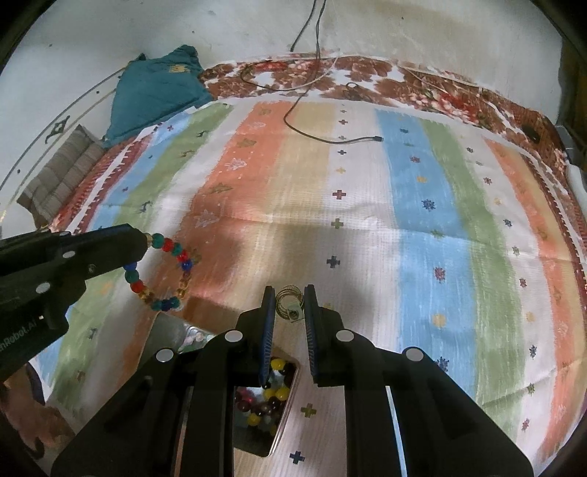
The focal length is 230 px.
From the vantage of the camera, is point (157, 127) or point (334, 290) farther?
point (157, 127)

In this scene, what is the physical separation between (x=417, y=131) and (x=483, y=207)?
0.792ft

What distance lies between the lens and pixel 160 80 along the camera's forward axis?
0.579 m

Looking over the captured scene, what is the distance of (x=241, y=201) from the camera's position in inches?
13.30

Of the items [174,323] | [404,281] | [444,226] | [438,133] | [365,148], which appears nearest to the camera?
[174,323]

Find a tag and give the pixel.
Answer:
[290,306]

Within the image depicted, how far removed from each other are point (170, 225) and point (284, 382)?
0.282m

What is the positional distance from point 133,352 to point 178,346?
12.6cm

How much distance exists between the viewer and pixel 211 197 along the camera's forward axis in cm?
34.8

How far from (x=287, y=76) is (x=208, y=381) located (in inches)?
32.21

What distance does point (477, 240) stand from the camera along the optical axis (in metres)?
0.260

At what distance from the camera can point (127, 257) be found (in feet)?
0.305

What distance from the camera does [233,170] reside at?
15.05 inches

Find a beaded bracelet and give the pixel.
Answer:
[167, 273]

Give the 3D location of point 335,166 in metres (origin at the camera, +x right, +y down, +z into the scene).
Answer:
(0.072, -0.127, 0.367)

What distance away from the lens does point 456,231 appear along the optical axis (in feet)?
0.889

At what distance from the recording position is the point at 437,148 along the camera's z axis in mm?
389

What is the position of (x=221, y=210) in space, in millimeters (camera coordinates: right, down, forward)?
(-109, -46, 331)

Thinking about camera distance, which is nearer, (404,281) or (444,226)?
(404,281)
